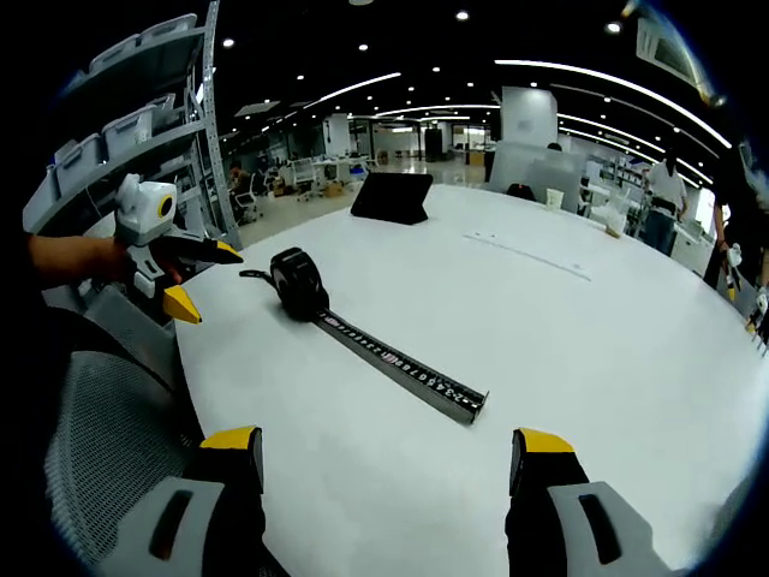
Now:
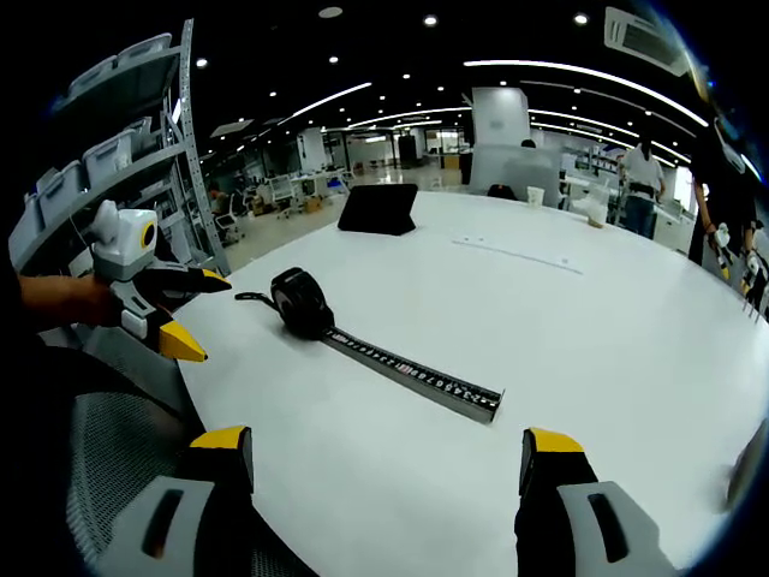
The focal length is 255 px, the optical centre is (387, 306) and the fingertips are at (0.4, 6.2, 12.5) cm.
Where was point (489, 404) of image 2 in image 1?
[471, 405]
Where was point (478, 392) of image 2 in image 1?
[461, 391]
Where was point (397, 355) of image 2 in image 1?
[384, 343]
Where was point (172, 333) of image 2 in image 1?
[174, 297]
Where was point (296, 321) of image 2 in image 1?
[290, 300]
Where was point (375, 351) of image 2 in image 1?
[364, 337]
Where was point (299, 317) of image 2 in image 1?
[293, 297]
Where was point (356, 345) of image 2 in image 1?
[346, 330]
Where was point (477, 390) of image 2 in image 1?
[461, 388]
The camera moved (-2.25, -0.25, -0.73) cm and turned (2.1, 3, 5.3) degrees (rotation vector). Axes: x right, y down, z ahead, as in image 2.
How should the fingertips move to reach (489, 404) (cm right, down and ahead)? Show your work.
Match in image 1: (471, 405)
Lens distortion: too large to triangulate
Depth by eye ≈ 20.3 cm
Right of the camera ≈ 9.2 cm
Down from the camera ≈ 8.8 cm
From the fingertips = (right, down, depth) − fingertips = (9.2, 8.8, 20.3) − (0.4, 6.2, 12.5) = (8.8, 2.6, 7.8) cm
Would closing now pinch that exact spot? no
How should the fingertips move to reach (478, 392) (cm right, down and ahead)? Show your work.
Match in image 1: (461, 391)
Lens distortion: too large to triangulate
Depth by eye ≈ 21.6 cm
Right of the camera ≈ 8.5 cm
Down from the camera ≈ 8.0 cm
From the fingertips = (right, down, depth) − fingertips = (8.5, 8.0, 21.6) − (0.4, 6.2, 12.5) = (8.1, 1.8, 9.1) cm
Would closing now pinch that exact spot? no
